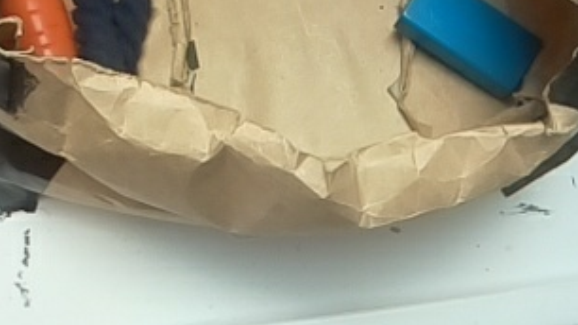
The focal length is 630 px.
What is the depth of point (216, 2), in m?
0.304
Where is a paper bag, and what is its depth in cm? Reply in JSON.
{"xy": [278, 110], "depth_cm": 30.0}
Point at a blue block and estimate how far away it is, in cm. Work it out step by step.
Location: (480, 44)
Edges: (448, 67), (489, 6)
Apparent size = sqrt((489 - 448)^2 + (67 - 6)^2) = 73 px
True size: about 3.3 cm
Depth = focal length * true size / apparent size = 630 * 3.3 / 73 = 28.5 cm
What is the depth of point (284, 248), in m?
0.292
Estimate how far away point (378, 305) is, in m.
0.289
